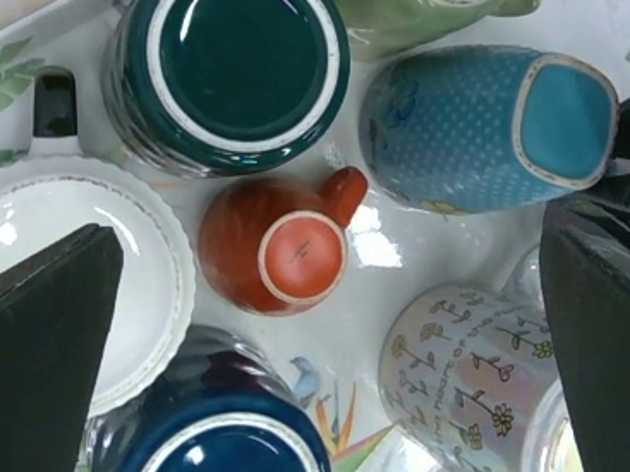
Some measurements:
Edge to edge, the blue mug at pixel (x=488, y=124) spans 71 mm.
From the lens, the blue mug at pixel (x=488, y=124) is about 292 mm away.
